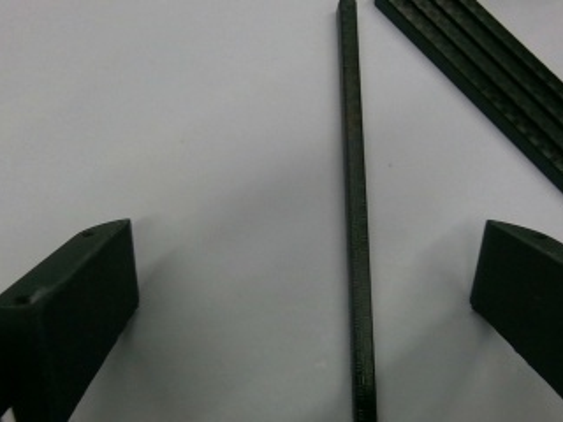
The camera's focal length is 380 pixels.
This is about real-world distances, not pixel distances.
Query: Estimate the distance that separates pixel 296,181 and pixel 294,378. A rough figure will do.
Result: Estimated: 5 cm.
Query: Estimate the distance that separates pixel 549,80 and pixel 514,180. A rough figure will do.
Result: Estimated: 4 cm.
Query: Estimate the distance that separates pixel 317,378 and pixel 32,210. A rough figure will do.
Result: Estimated: 9 cm.
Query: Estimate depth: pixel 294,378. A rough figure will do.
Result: It's roughly 9 cm from the lens.
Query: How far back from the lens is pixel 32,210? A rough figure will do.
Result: Estimated at 11 cm.
